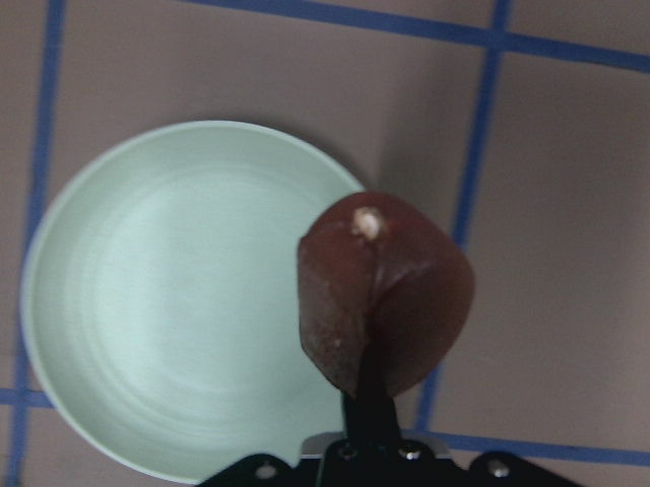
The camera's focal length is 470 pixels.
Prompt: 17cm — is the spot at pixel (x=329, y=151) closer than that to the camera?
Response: No.

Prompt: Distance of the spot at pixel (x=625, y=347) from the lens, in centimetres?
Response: 29.2cm, roughly.

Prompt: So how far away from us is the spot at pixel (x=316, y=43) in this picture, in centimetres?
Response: Roughly 26.3cm from the viewpoint.

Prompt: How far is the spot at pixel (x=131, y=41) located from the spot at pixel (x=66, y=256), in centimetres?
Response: I get 12.4cm.

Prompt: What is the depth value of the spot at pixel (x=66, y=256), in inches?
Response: Somewhere near 10.0in.

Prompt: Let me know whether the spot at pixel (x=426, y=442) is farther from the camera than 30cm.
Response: No.

